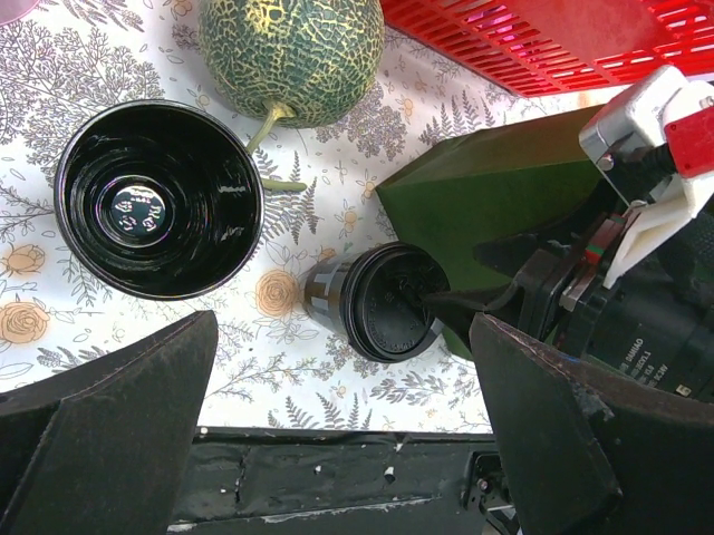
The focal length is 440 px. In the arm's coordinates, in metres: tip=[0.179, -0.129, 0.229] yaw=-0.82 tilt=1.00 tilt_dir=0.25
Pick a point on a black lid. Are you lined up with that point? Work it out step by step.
Black lid: pixel (393, 323)
Where the gripper would land if it went straight down: (173, 283)
Offset right in the image ≈ 0.119 m
Offset up in the image ≈ -0.026 m
Image right, in the arm's axes = (cos(yaw), sin(yaw)) = (cos(-0.82), sin(-0.82)) = (0.682, -0.731)
Image up, in the arm's axes = (-sin(yaw), cos(yaw)) = (0.731, 0.682)
Move = offset right × image right + offset up × image up = 0.119 × (0.682, -0.731) + (-0.026) × (0.731, 0.682) = (0.062, -0.105) m
Goal = tip + move = (0.179, -0.129) + (0.062, -0.105) = (0.241, -0.234) m
Length of the move = √(0.062² + (-0.105)²) = 0.122 m
Lined up (within 0.02 m)? 0.122 ≥ 0.02, so no
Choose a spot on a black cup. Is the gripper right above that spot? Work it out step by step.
Black cup: pixel (160, 190)
Where the gripper would land if it went straight down: (173, 283)
Offset right in the image ≈ -0.018 m
Offset up in the image ≈ 0.062 m
Image right, in the arm's axes = (cos(yaw), sin(yaw)) = (cos(-0.82), sin(-0.82)) = (0.682, -0.731)
Image up, in the arm's axes = (-sin(yaw), cos(yaw)) = (0.731, 0.682)
Move = offset right × image right + offset up × image up = -0.018 × (0.682, -0.731) + 0.062 × (0.731, 0.682) = (0.033, 0.055) m
Goal = tip + move = (0.179, -0.129) + (0.033, 0.055) = (0.212, -0.074) m
Length of the move = √(0.033² + 0.055²) = 0.064 m
Lined up (within 0.02 m)? 0.064 ≥ 0.02, so no
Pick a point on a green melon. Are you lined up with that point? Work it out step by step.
Green melon: pixel (293, 61)
Where the gripper would land if it went straight down: (173, 283)
Offset right in the image ≈ 0.039 m
Offset up in the image ≈ 0.132 m
Image right, in the arm's axes = (cos(yaw), sin(yaw)) = (cos(-0.82), sin(-0.82)) = (0.682, -0.731)
Image up, in the arm's axes = (-sin(yaw), cos(yaw)) = (0.731, 0.682)
Move = offset right × image right + offset up × image up = 0.039 × (0.682, -0.731) + 0.132 × (0.731, 0.682) = (0.123, 0.062) m
Goal = tip + move = (0.179, -0.129) + (0.123, 0.062) = (0.302, -0.067) m
Length of the move = √(0.123² + 0.062²) = 0.138 m
Lined up (within 0.02 m)? 0.138 ≥ 0.02, so no
